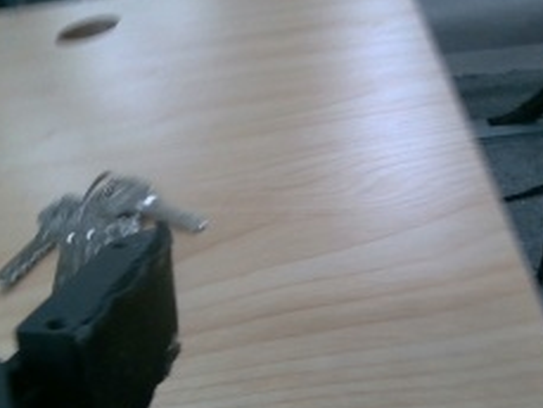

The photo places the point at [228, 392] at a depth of 0.146 metres.
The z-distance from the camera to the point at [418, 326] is 0.150 metres.
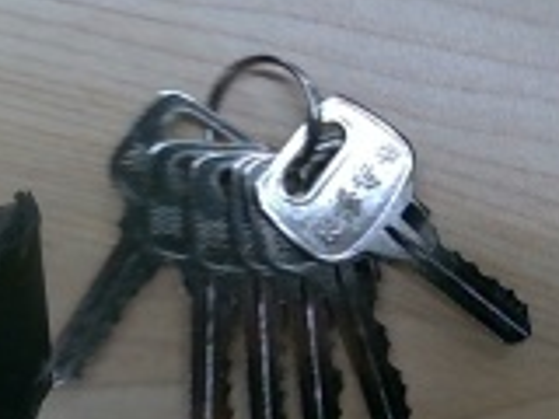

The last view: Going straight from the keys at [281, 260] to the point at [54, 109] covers 0.046 metres.
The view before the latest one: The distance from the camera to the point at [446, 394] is 0.131 metres.
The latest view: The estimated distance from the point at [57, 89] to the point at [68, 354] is 0.045 metres.
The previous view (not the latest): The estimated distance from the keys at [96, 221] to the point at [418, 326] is 0.139 metres.
